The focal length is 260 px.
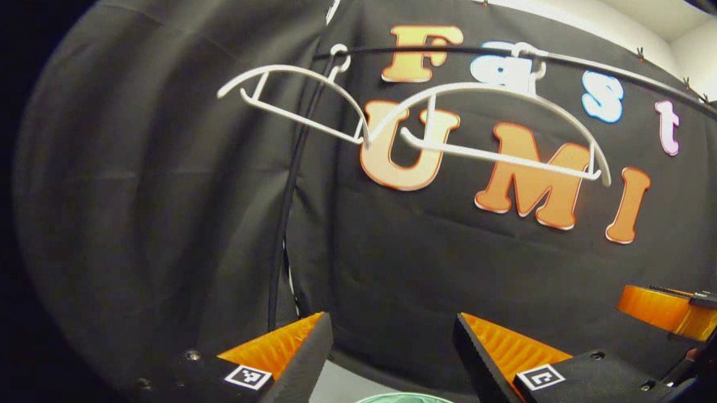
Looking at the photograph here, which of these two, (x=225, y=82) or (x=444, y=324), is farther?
(x=444, y=324)

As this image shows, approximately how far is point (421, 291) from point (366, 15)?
128.2cm

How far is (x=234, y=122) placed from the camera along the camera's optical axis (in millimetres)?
694

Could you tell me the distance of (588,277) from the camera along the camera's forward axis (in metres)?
0.58

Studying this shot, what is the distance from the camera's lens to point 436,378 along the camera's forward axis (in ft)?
2.73

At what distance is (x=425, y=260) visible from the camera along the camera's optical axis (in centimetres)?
80.6

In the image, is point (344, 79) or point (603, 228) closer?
point (603, 228)

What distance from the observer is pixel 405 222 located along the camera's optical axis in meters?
0.82

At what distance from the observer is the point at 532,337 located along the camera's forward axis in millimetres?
676

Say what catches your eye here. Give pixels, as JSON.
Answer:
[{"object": "black curved rail", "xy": [610, 70]}, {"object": "black pole", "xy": [283, 222]}]

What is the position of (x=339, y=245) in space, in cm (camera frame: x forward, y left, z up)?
(93.8, 7.4, -18.4)

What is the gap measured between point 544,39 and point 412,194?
0.87m

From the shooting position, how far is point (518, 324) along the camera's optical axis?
2.282ft

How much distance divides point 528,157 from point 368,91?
0.60 meters

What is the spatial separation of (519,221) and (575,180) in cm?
23.8

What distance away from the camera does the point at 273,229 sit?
1020 mm

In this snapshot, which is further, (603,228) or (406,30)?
(406,30)

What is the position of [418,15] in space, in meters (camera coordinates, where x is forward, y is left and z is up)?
(0.764, -0.205, 0.849)
